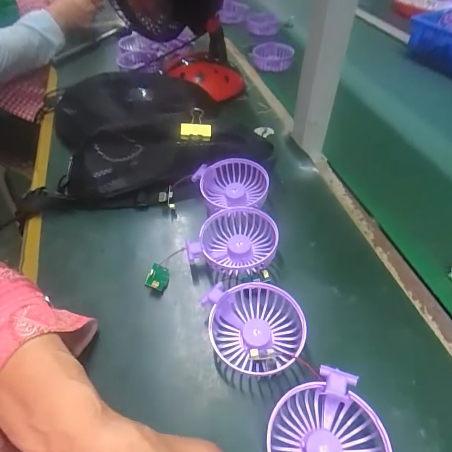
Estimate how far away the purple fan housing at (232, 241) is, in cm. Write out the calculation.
Endpoints: (186, 243), (278, 243)
Actual size ~ 10.9 cm
Size in pixels = 278 - 186 = 92 px
Focal length ~ 340 px
Depth = focal length * actual size / size in pixels = 340 * 10.9 / 92 = 40.3 cm
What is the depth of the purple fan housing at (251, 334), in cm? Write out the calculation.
Endpoints: (208, 328), (306, 328)
Actual size ~ 9.7 cm
Size in pixels = 306 - 208 = 98 px
Depth = focal length * actual size / size in pixels = 340 * 9.7 / 98 = 33.7 cm
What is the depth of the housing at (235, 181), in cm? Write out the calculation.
Endpoints: (191, 180), (269, 180)
Actual size ~ 10.6 cm
Size in pixels = 269 - 191 = 78 px
Depth = focal length * actual size / size in pixels = 340 * 10.6 / 78 = 46.2 cm
